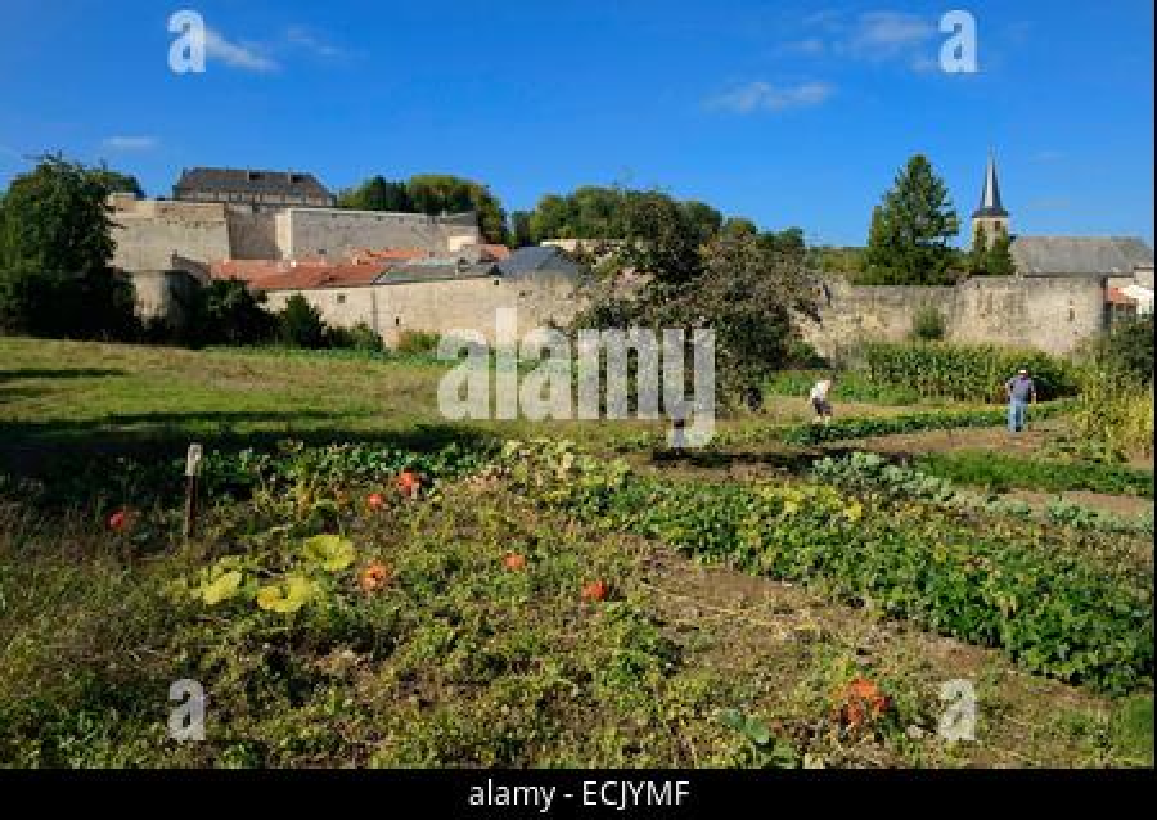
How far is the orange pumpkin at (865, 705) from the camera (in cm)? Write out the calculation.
Opposite edges: (860, 677), (860, 726)
Real span ≈ 22.4 cm
Span in the image = 726 - 677 = 49 px
Focal length ≈ 1020 px
Depth = focal length · real span / span in the image = 1020 · 22.4 / 49 = 466.3 cm
